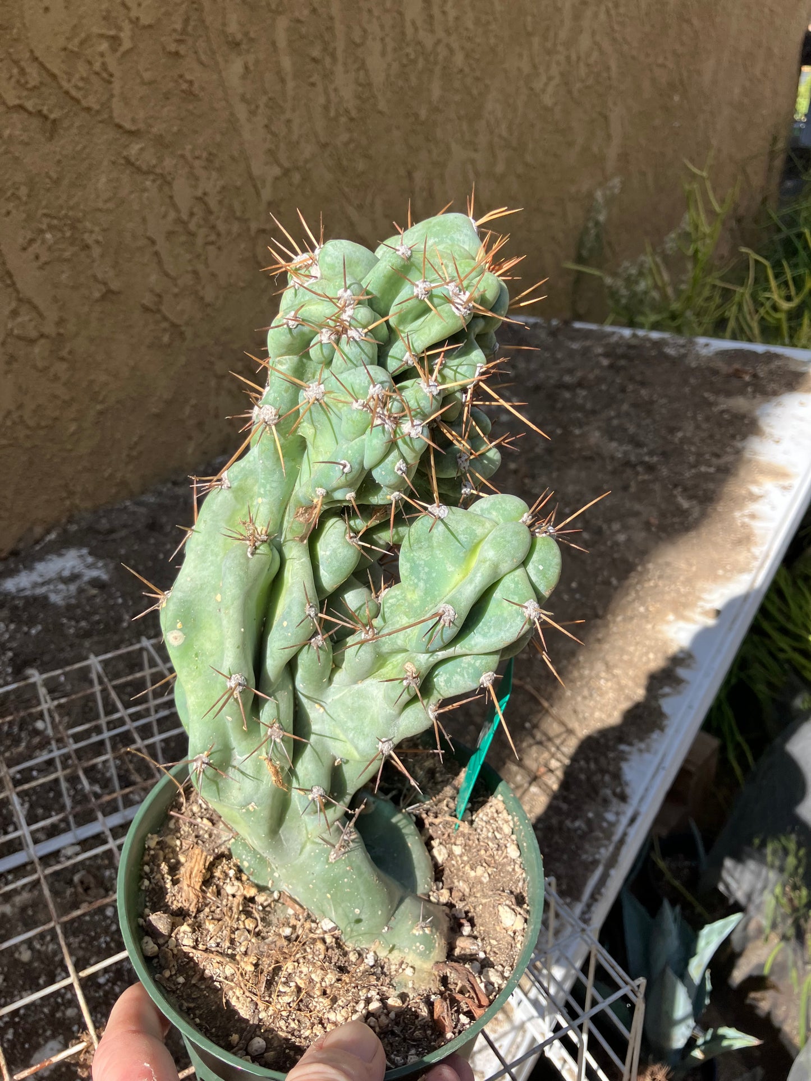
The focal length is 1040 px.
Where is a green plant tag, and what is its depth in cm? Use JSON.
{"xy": [484, 741], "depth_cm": 30.6}
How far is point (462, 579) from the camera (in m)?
0.268
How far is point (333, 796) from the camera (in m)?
0.302
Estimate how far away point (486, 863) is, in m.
0.333
